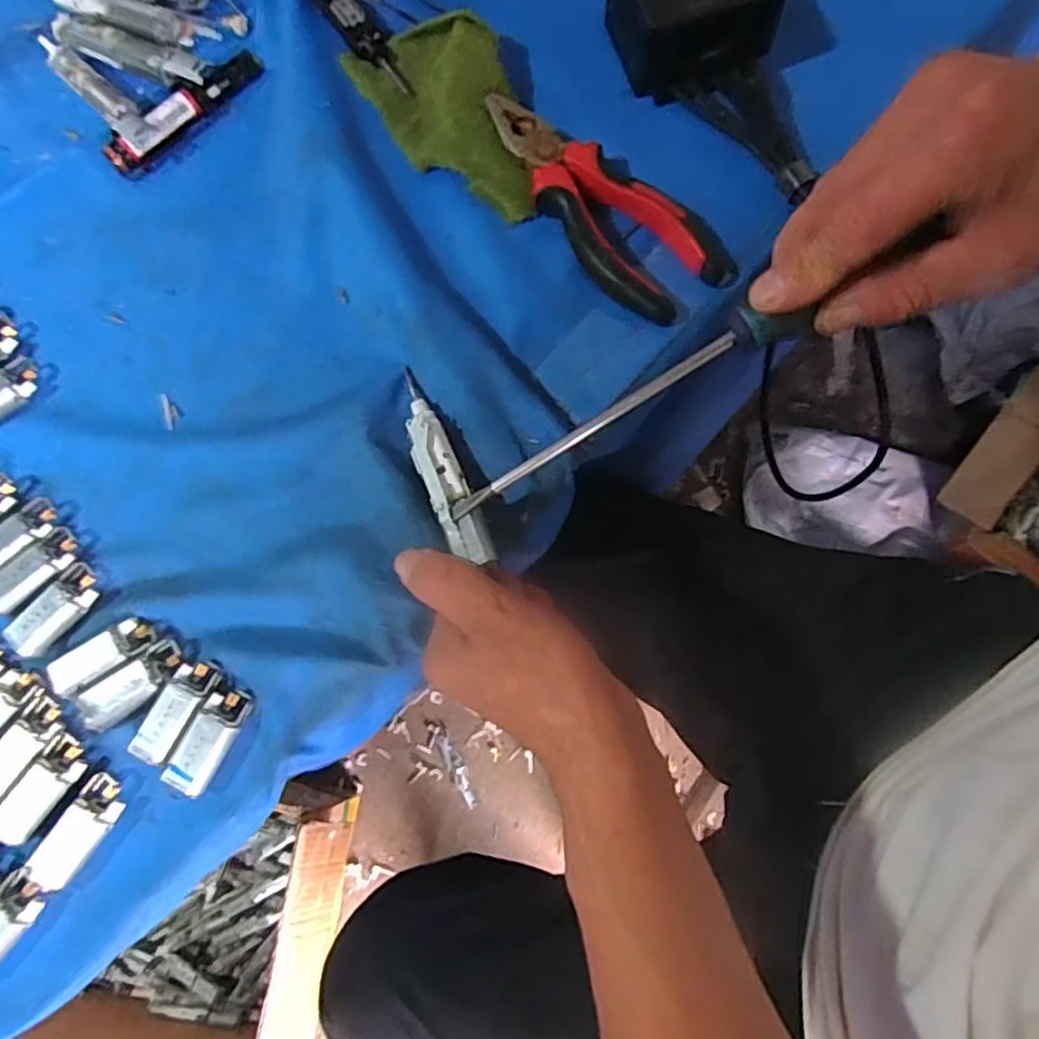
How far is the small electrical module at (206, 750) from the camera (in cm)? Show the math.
Edges: (239, 690), (179, 793)
Real span parallel to the image plane ≈ 5.3 cm
Apparent span = √((239 − 179)² + (793 − 690)²) = 119 px
Focal length ≈ 670 px
Distance from the camera = focal length × real span / apparent span = 670 × 5.3 / 119 = 29.8 cm
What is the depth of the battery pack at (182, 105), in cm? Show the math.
Edges: (110, 164), (259, 61)
Real span parallel to the image plane ≈ 10.5 cm
Apparent span = √((259 − 110)² + (164 − 61)²) = 181 px
Distance from the camera = focal length × real span / apparent span = 670 × 10.5 / 181 = 38.9 cm
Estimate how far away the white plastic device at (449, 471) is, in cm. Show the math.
Edges: (407, 375), (488, 565)
Real span parallel to the image plane ≈ 9.8 cm
Apparent span = √((488 − 407)² + (565 − 375)²) = 207 px
Distance from the camera = focal length × real span / apparent span = 670 × 9.8 / 207 = 31.7 cm
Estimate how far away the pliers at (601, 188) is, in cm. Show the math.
Edges: (484, 100), (734, 279)
Real span parallel to the image plane ≈ 16.2 cm
Apparent span = √((734 − 484)² + (279 − 100)²) = 307 px
Distance from the camera = focal length × real span / apparent span = 670 × 16.2 / 307 = 35.4 cm
